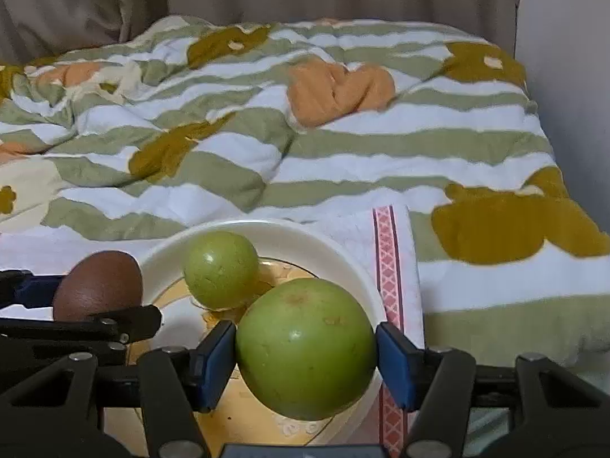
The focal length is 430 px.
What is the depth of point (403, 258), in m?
0.323
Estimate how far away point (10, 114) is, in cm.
88.3
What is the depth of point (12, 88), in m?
0.901
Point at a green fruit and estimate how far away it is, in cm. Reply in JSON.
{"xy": [305, 350], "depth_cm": 11.9}
